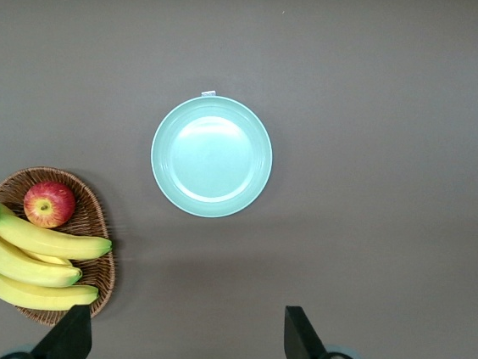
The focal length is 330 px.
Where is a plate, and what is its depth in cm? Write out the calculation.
Position in the image: (211, 154)
Opposite edges: (211, 95), (211, 216)
Apparent size = 216 - 95 = 121 px
Actual size ≈ 19.8 cm
Depth = focal length · actual size / apparent size = 330 · 19.8 / 121 = 54.0 cm
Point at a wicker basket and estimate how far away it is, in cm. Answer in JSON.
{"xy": [86, 222], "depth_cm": 56.1}
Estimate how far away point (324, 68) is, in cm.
53.4
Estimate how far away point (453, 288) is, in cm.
56.9
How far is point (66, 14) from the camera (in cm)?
53.6
